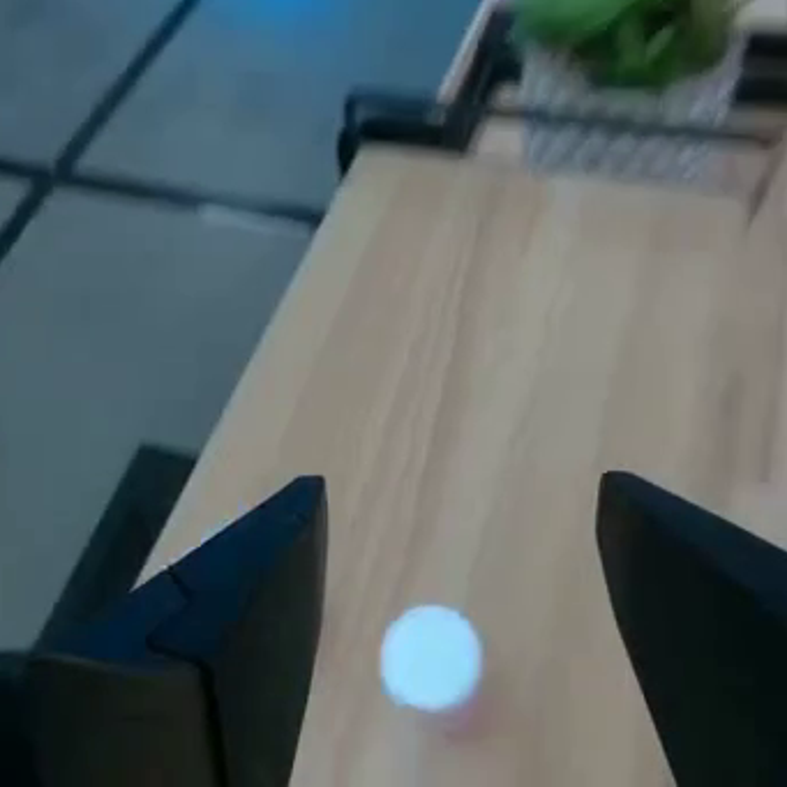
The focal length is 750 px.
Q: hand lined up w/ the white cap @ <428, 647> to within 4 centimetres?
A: no
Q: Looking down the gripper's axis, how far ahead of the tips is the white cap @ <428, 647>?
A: 0.064 metres
